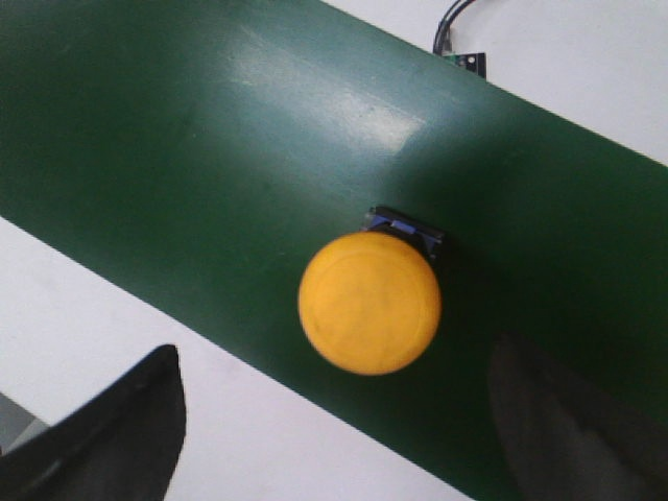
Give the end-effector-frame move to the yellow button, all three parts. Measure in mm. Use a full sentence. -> In the tool frame, the yellow button is offset from the fingertips by 6 millimeters right, 14 millimeters up and 14 millimeters forward.
